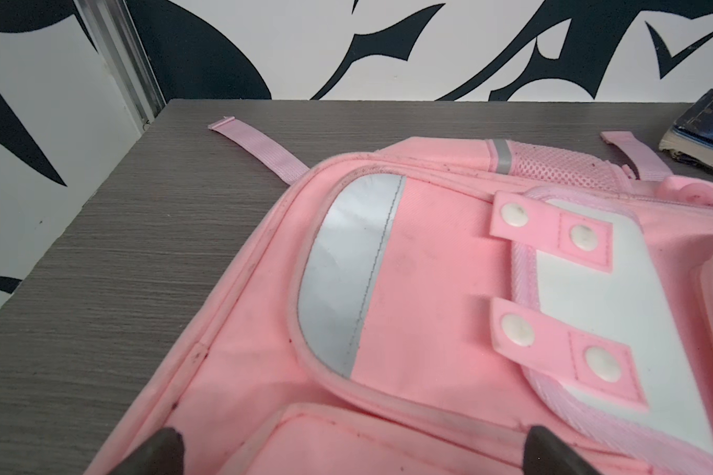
Say the robot moves its gripper 22 cm forward in the direction it's pointing. Would the fingertips end up short of where they'd be level with the grey reflective strip near x=347, y=251? Answer: no
Based on the image, should the gripper go left or right to approach the bag near x=462, y=292? Answer: right
Given that the bag near x=462, y=292 won't move, must the grey reflective strip near x=347, y=251 go left or right to reach it? Answer: right
